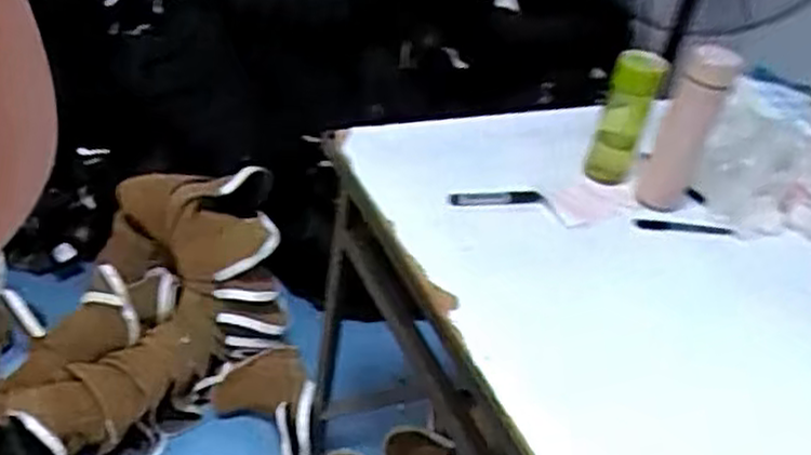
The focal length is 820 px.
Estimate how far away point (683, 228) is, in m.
1.231
